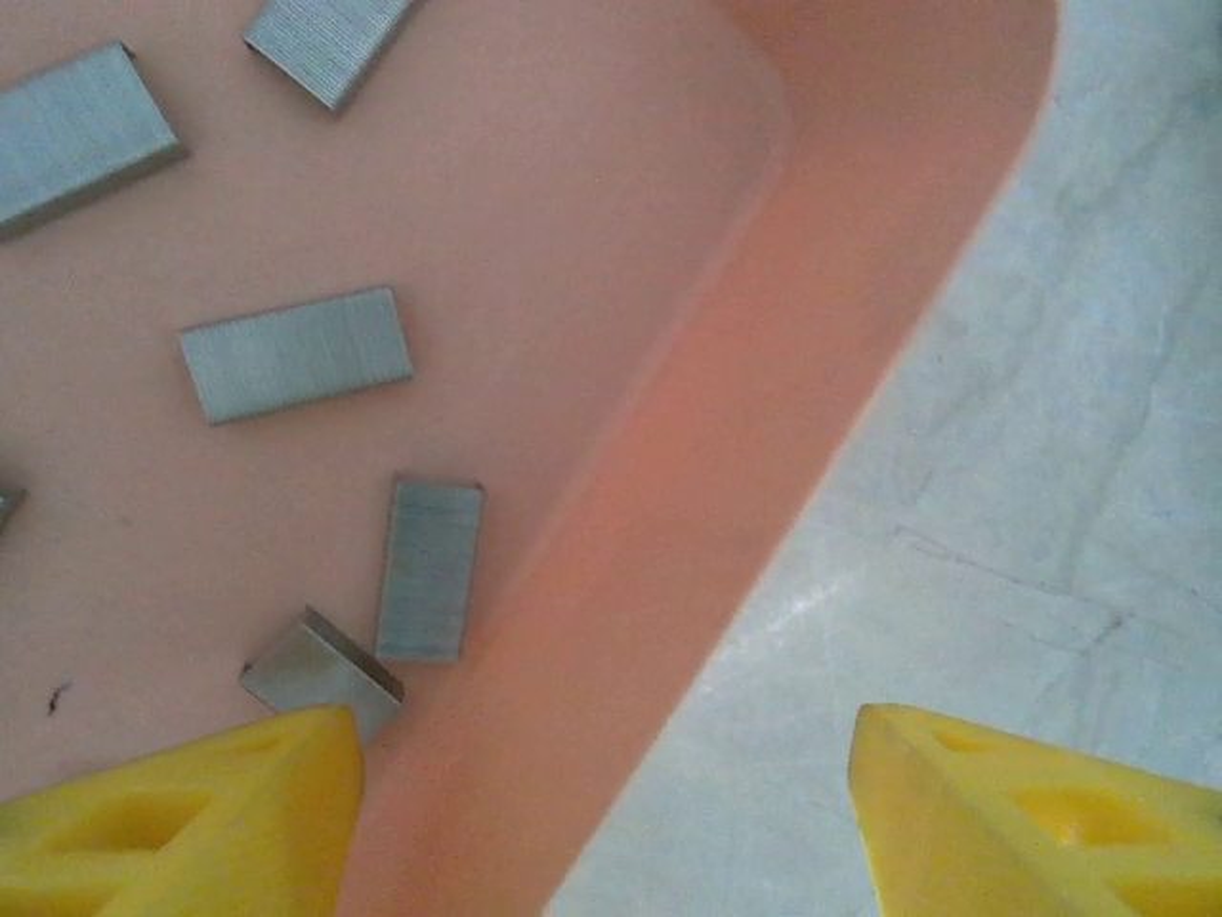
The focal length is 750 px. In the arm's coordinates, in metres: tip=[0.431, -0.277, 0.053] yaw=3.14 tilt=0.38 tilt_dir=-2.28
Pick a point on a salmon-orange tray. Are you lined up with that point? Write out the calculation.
Salmon-orange tray: at (631, 574)
Spot straight below the gripper: (558, 649)
Gap right in the picture ≈ 0.005 m
Gap up in the picture ≈ 0.021 m
Picture right, in the arm's axes = (cos(yaw), sin(yaw)) = (cos(3.14), sin(3.14)) = (-1.000, 0.002)
Picture up, in the arm's axes = (-sin(yaw), cos(yaw)) = (-0.002, -1.000)
Move = gap right · picture right + gap up · picture up = 0.005 · (-1.000, 0.002) + 0.021 · (-0.002, -1.000) = (-0.005, -0.021) m
Target = tip + move = (0.431, -0.277) + (-0.005, -0.021) = (0.426, -0.298) m
Length of the move = √((-0.005)² + (-0.021)²) = 0.022 m
Lined up (within 0.02 m)? 0.022 ≥ 0.02, so no
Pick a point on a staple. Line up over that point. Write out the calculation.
Staple: at (321, 671)
Spot straight below the gripper: (558, 649)
Gap right in the picture ≈ -0.036 m
Gap up in the picture ≈ 0.003 m
Picture right, in the arm's axes = (cos(yaw), sin(yaw)) = (cos(3.14), sin(3.14)) = (-1.000, 0.002)
Picture up, in the arm's axes = (-sin(yaw), cos(yaw)) = (-0.002, -1.000)
Move = gap right · picture right + gap up · picture up = -0.036 · (-1.000, 0.002) + 0.003 · (-0.002, -1.000) = (0.036, -0.003) m
Target = tip + move = (0.431, -0.277) + (0.036, -0.003) = (0.467, -0.280) m
Length of the move = √(0.036² + (-0.003)²) = 0.036 m
Already lined up (within 0.02 m)? 0.036 ≥ 0.02, so no
